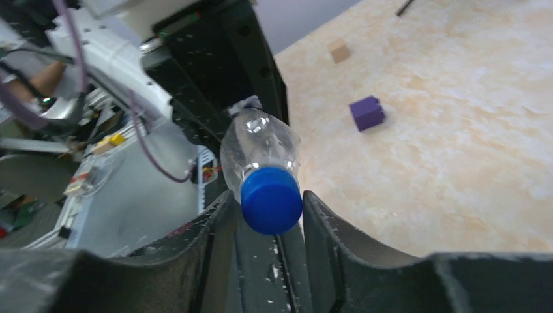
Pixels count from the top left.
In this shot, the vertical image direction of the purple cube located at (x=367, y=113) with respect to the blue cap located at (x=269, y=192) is up.
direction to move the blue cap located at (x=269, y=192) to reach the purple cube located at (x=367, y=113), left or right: right
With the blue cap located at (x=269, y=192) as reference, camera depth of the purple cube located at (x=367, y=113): farther.
